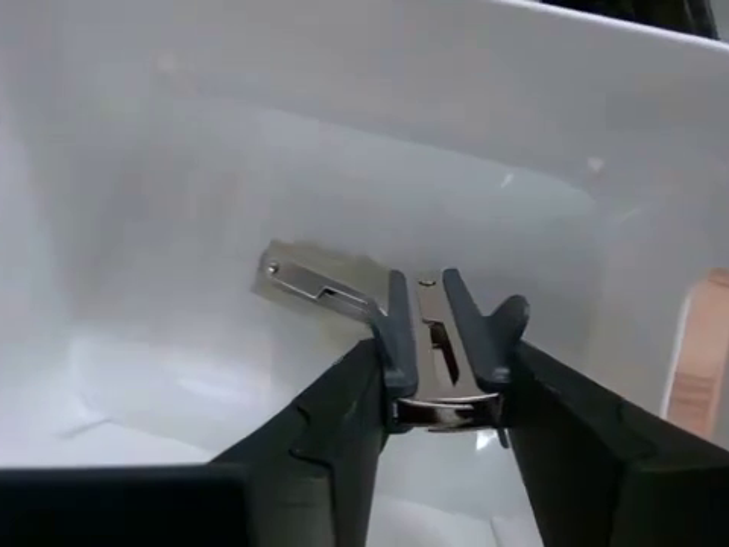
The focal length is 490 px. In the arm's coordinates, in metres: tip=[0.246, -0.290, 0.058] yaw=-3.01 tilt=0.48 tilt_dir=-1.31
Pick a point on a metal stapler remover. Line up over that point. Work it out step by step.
Metal stapler remover: at (430, 382)
Where the gripper would land: (451, 357)
Error right in the picture ≈ -0.004 m
Error up in the picture ≈ -0.005 m
Picture right, in the arm's axes = (cos(yaw), sin(yaw)) = (cos(-3.01), sin(-3.01)) = (-0.991, -0.131)
Picture up, in the arm's axes = (-sin(yaw), cos(yaw)) = (0.131, -0.991)
Move = error right × picture right + error up × picture up = -0.004 × (-0.991, -0.131) + (-0.005) × (0.131, -0.991) = (0.003, 0.005) m
Target = tip + move = (0.246, -0.290) + (0.003, 0.005) = (0.249, -0.285) m
Distance to move = √(0.003² + 0.005²) = 0.006 m
Lined up already (within 0.02 m)? 0.006 < 0.02, so yes
